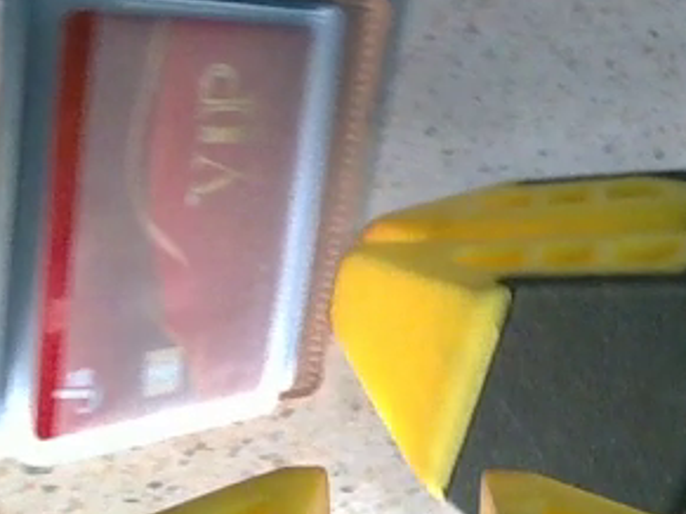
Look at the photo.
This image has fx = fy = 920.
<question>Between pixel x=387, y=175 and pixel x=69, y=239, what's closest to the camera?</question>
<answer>pixel x=69, y=239</answer>
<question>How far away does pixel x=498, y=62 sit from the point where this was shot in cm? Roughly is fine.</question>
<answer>24</answer>
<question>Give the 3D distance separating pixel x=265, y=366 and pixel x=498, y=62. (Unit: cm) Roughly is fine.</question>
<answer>10</answer>
